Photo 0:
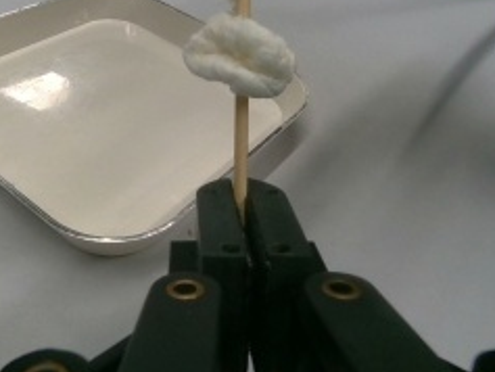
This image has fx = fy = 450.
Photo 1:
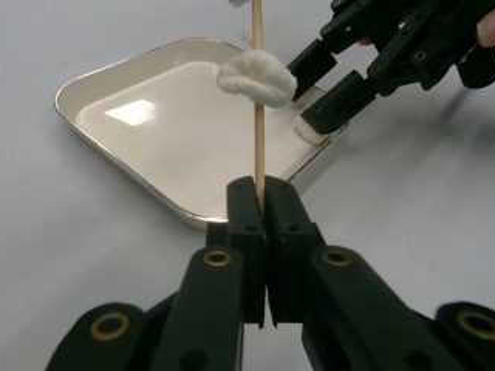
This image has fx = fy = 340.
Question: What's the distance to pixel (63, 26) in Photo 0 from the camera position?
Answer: 24.8 centimetres

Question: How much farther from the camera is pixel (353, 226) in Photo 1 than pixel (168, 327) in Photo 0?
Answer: 12.8 centimetres

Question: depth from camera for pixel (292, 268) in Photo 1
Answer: 7.8 centimetres

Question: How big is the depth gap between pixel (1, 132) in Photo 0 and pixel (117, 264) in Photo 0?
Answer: 2.8 centimetres

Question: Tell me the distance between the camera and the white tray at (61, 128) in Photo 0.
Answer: 19.6 centimetres

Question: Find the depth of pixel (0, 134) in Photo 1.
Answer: 19.1 centimetres

